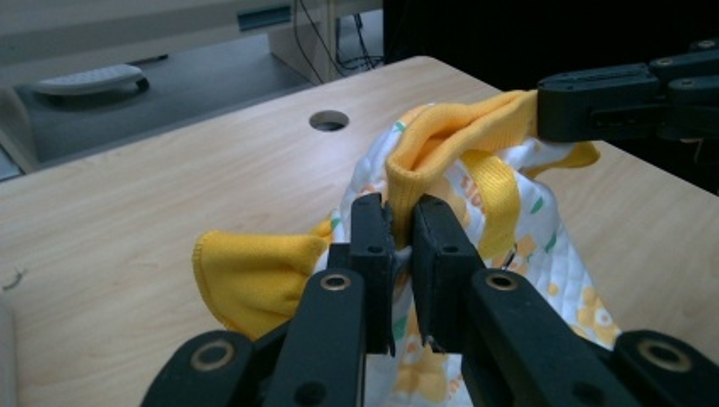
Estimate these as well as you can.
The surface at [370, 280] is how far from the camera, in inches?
3.0 in
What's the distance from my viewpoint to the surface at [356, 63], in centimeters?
171.6 cm
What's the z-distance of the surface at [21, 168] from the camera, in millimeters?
1120 mm
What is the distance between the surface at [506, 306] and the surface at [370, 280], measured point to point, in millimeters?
27 mm
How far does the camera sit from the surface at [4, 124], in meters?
1.087 m
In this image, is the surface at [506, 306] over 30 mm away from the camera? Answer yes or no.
yes
